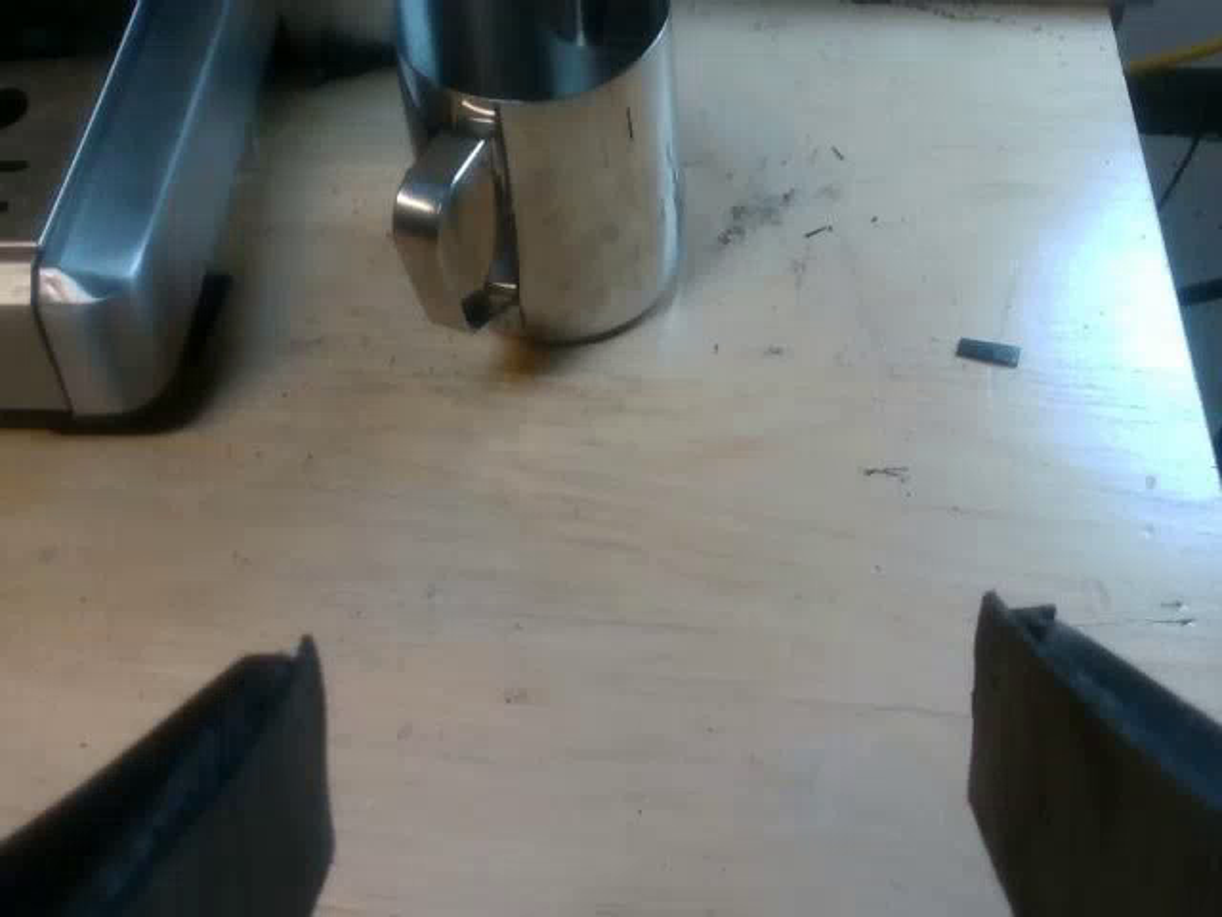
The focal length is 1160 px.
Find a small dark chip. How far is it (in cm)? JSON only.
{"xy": [988, 352], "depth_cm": 34.2}
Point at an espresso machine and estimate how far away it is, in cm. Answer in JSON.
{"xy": [134, 211], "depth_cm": 31.5}
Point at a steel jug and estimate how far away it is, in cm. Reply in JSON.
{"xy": [573, 172], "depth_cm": 30.4}
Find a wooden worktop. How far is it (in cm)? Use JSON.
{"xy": [764, 516], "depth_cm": 31.2}
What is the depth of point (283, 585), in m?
0.305
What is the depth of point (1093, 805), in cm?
9.0
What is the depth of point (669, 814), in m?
0.268
